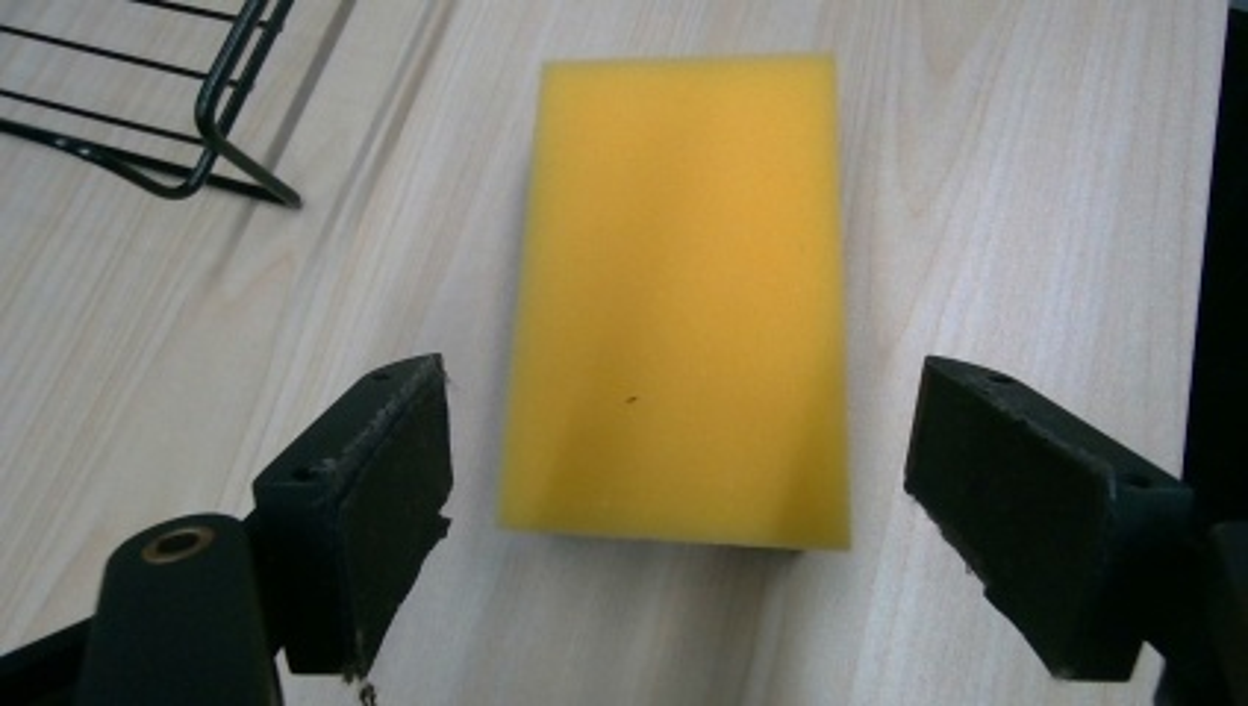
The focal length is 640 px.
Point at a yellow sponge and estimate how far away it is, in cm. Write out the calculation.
Location: (672, 442)
Opposite edges: (519, 301), (840, 301)
Size in pixels = 840 - 519 = 321 px
Real size ≈ 6.7 cm
Distance = focal length × real size / size in pixels = 640 × 6.7 / 321 = 13.4 cm
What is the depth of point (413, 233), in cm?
18.5
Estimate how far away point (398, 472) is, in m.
0.079
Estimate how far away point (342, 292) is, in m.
0.182
